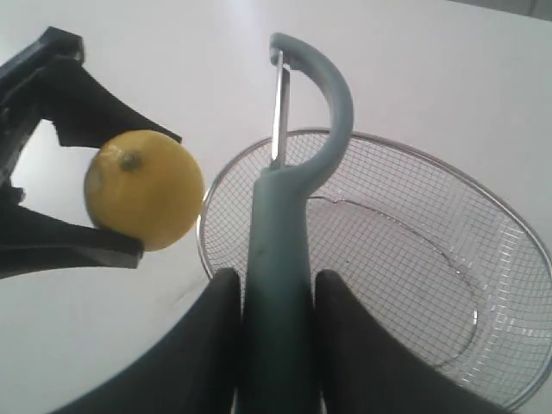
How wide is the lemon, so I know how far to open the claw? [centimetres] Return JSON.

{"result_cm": 5.5}

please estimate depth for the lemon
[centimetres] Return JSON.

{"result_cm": 19.1}

